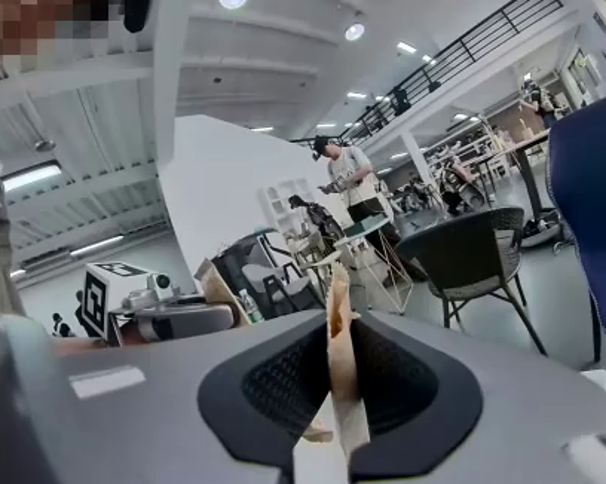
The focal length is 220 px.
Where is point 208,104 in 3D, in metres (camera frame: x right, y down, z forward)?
(-2.958, -3.900, 5.845)

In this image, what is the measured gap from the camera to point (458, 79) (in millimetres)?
3427

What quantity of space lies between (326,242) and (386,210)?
1151 millimetres

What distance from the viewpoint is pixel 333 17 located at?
394.0cm

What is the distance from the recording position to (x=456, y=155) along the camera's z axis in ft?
13.884

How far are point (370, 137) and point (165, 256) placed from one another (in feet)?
20.149

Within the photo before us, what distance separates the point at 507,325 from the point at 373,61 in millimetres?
7237

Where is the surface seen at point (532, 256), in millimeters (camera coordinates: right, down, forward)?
(1580, 174, 1095)

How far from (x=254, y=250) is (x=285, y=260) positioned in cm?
38.0

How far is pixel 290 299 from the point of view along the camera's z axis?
1.891m

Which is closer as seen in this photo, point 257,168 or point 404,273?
point 404,273

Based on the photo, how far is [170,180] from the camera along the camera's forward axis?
2.764 metres

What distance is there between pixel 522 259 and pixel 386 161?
6.204 m

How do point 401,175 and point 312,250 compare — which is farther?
point 401,175

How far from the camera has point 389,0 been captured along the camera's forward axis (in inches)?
135.12

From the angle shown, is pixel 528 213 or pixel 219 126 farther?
pixel 219 126

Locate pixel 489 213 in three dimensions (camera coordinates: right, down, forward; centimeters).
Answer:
(55.0, -6.9, 52.3)

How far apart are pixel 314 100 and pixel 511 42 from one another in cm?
615.1

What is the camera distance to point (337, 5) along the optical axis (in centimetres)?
359.4

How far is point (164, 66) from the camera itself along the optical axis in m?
1.271

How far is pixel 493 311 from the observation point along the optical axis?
96.6 cm
